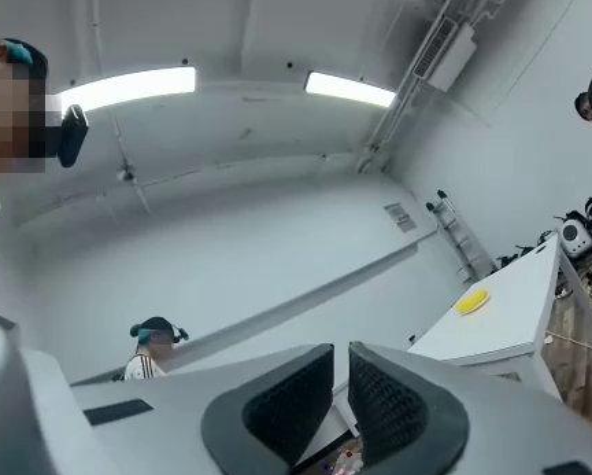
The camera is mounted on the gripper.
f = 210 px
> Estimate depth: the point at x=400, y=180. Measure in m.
~3.59m
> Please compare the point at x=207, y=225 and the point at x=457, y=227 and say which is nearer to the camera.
the point at x=207, y=225
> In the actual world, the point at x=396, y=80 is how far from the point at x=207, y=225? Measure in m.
~3.39m
